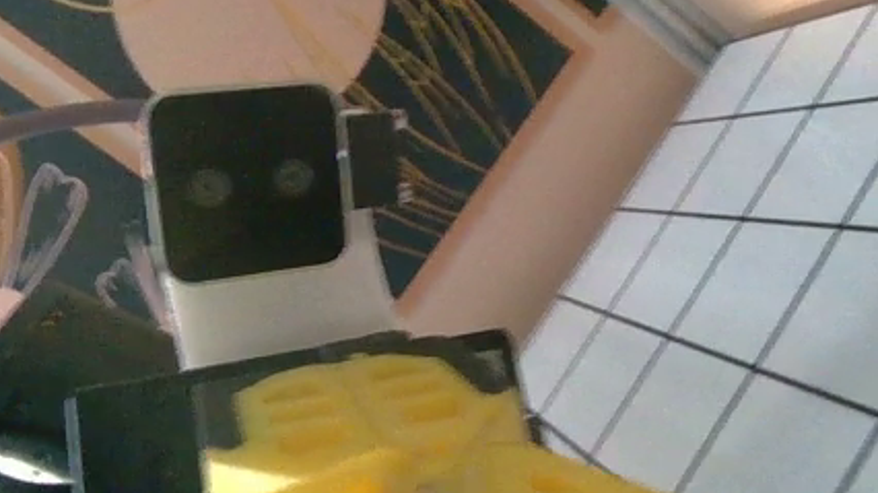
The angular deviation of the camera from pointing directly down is 76°.
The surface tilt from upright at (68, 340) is 9°.
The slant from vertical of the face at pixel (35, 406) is 6°.
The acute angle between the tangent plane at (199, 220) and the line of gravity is 10°.
